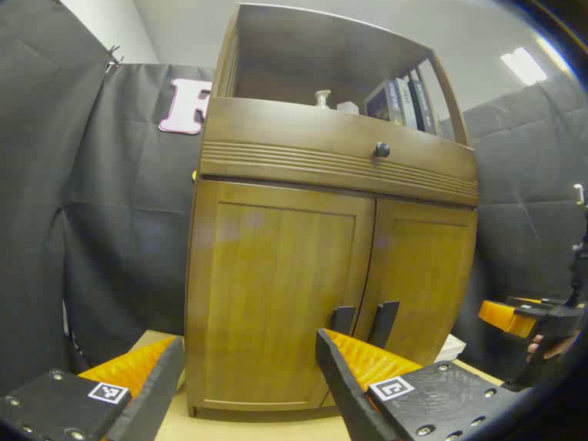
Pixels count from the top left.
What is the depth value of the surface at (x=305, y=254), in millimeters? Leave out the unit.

349

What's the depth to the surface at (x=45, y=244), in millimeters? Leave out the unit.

483

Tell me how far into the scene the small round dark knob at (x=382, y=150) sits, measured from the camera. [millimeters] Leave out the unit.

376

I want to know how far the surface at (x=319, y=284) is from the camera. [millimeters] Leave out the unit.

354

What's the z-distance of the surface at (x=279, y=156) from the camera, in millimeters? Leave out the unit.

345

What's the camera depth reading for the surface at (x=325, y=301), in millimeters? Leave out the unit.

356

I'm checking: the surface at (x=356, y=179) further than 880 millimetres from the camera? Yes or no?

No

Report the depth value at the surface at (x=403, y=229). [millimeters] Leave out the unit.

388

